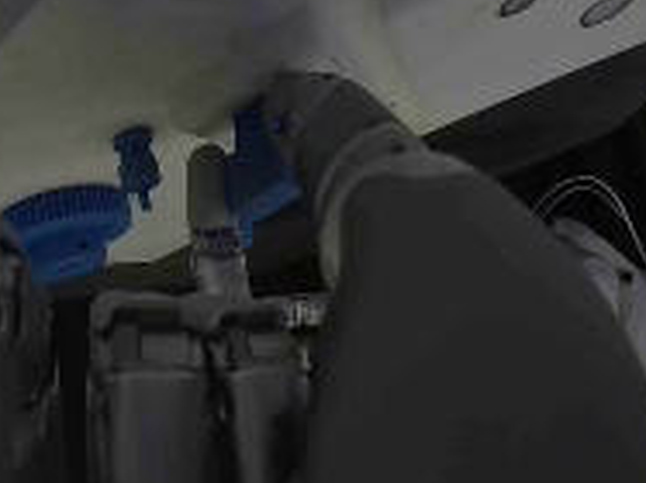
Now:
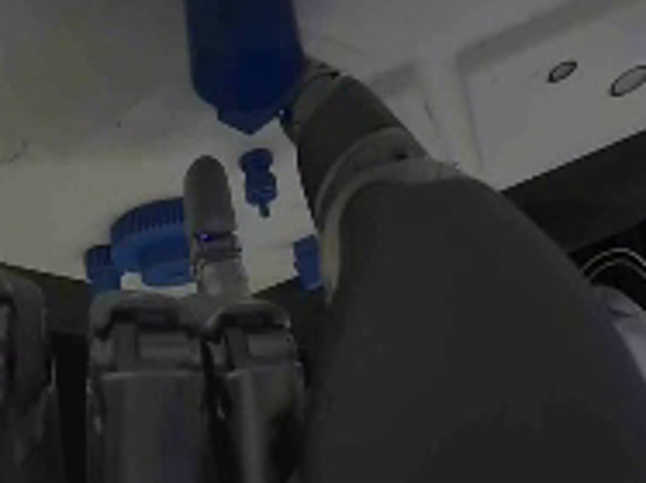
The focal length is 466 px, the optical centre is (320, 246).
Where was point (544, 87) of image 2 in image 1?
[493, 22]
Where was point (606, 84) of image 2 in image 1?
[574, 14]
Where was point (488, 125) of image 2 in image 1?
[424, 67]
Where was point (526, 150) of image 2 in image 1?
[477, 84]
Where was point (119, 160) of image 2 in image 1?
out of view
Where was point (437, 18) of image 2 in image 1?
out of view
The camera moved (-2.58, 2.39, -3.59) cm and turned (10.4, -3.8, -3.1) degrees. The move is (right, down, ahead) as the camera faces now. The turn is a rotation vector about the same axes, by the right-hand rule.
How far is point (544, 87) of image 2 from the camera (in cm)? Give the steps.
Same point in image 1: (493, 22)
Lens distortion: too large to triangulate
Depth by eye: about 17.9 cm
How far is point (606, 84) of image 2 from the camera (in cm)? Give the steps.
Same point in image 1: (574, 14)
Lens distortion: too large to triangulate
Depth by eye: about 18.6 cm
